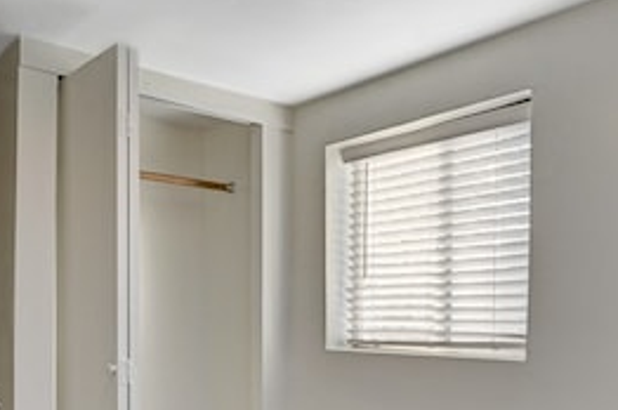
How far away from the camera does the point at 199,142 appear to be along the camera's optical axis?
361 centimetres

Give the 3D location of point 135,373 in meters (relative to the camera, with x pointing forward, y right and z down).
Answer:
(2.05, -0.56, 0.55)

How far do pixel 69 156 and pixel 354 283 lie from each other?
1.32 meters

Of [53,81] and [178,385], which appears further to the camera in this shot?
[178,385]

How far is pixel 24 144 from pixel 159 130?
1.15 meters

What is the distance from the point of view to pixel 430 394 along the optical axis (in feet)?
8.06

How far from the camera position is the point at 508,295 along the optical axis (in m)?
2.35

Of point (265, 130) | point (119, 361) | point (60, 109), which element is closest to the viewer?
point (119, 361)

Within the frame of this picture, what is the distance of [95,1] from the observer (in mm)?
2139

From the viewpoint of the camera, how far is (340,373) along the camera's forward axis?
9.24ft

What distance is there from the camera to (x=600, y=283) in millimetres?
2053

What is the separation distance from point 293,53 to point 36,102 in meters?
0.96

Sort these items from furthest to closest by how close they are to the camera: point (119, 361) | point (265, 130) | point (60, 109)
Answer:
point (265, 130) > point (60, 109) > point (119, 361)

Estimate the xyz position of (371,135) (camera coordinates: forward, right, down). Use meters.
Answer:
(2.86, 0.25, -0.27)

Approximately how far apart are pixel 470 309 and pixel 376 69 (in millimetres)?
1026

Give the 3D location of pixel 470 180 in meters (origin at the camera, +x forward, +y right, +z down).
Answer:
(2.54, 0.59, -0.08)

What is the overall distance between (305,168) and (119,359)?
1.43 metres

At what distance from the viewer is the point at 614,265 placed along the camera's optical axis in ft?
6.67

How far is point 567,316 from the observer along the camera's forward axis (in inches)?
83.1

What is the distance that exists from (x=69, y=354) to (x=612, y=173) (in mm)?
1900

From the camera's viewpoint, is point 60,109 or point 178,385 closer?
point 60,109

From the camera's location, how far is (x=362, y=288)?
2.91 meters

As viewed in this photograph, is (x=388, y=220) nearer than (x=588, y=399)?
No
